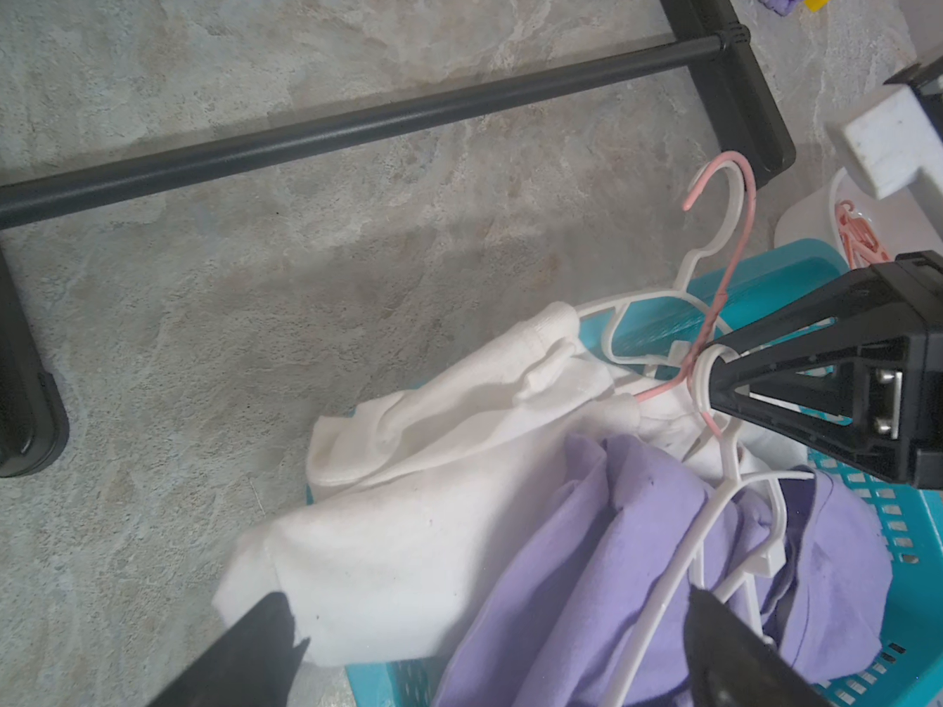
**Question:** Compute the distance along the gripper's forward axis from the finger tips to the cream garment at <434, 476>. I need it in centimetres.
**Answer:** Looks like 7.2 cm.

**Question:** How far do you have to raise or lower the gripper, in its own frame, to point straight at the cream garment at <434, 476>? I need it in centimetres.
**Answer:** Go 3.4 cm down.

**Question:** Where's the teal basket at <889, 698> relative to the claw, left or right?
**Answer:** Right, no doubt.

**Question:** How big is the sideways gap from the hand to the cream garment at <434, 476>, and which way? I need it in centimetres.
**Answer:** From here, 2.2 cm to the left.

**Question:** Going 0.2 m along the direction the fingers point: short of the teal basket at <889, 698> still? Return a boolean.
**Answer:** False

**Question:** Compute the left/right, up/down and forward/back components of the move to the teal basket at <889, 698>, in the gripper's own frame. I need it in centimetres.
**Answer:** Go 22.5 cm to the right, 20.2 cm down and 8.8 cm forward.

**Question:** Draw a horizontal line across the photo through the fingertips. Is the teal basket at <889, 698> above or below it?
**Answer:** In the photo, the teal basket at <889, 698> is below the fingertips.

